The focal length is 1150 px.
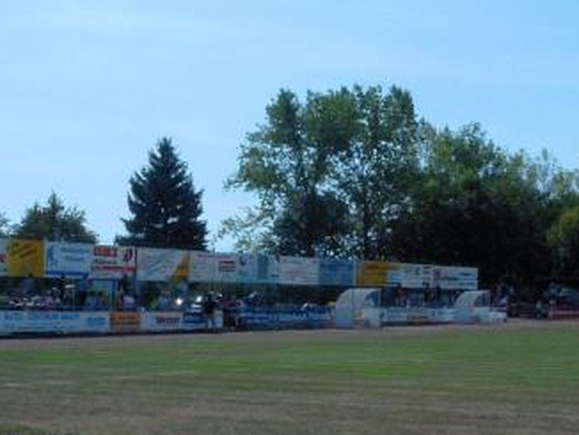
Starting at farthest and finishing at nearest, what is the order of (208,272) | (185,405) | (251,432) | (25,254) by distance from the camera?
(208,272), (25,254), (185,405), (251,432)

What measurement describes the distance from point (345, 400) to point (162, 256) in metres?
40.9

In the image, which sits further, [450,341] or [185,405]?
[450,341]

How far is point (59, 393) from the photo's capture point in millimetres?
23221

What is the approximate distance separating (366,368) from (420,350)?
1105 centimetres

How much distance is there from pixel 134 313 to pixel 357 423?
39220 mm

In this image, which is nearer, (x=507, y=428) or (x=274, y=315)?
(x=507, y=428)

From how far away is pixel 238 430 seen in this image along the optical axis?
1707 centimetres

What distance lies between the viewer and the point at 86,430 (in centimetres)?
1690

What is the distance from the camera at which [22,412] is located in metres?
19.3

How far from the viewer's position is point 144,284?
218 ft

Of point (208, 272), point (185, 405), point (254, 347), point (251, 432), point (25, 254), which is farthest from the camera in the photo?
point (208, 272)

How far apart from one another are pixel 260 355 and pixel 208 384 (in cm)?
1193

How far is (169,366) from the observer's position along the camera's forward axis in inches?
1247

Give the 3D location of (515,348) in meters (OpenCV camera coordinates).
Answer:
(8.65, 5.04, 44.26)

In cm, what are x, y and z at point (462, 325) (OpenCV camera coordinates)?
(1146, 719, 7660)

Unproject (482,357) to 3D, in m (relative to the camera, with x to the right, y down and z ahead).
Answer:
(6.28, 4.58, 37.70)

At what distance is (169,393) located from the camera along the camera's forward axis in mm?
23343

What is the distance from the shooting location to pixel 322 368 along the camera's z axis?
31.7 metres

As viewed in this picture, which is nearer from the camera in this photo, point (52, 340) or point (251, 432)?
point (251, 432)

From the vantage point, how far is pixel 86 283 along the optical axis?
62123 mm

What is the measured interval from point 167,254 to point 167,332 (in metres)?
6.98

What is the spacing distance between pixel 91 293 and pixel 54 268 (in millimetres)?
3693
